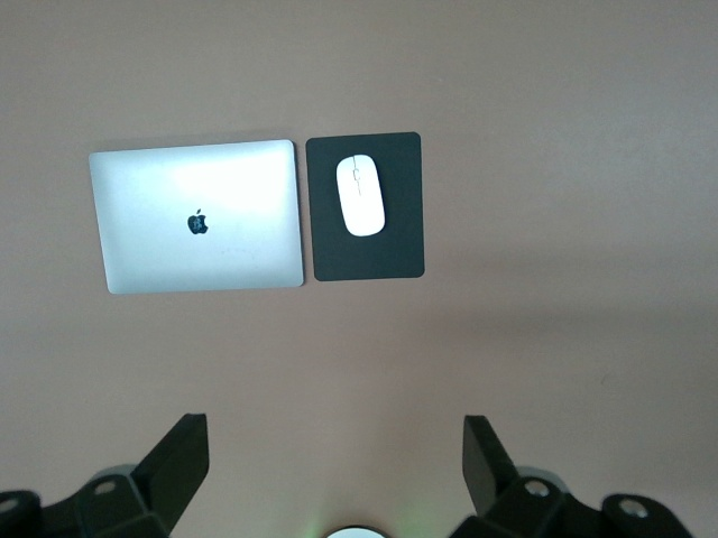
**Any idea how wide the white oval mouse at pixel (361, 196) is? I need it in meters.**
0.058 meters

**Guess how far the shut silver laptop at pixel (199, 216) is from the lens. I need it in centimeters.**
63.5 centimeters

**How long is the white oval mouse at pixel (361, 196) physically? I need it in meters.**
0.113 meters

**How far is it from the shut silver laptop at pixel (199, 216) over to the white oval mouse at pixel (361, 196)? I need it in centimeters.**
24.1 centimeters

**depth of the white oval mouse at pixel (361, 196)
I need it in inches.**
23.9 inches

